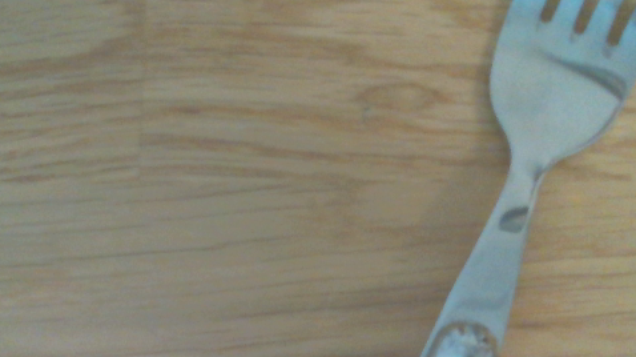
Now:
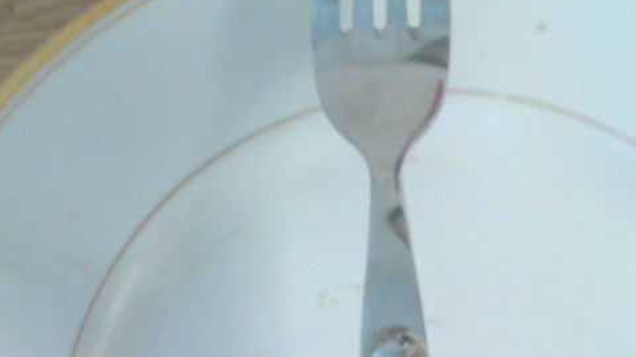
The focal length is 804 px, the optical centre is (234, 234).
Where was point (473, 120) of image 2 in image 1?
out of view
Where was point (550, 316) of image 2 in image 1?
out of view
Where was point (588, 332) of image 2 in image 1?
out of view
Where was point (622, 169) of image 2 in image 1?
out of view
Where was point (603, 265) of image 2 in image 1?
out of view
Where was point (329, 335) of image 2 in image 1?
out of view
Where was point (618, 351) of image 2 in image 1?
out of view
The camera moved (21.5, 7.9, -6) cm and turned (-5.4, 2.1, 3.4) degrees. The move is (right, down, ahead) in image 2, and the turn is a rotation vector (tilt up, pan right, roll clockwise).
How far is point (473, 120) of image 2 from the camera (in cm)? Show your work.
Match in image 1: out of view, so can't triangulate
Depth by eye ≈ 19.6 cm
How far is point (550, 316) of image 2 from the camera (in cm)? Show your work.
Match in image 1: out of view, so can't triangulate
Depth by eye ≈ 19.7 cm
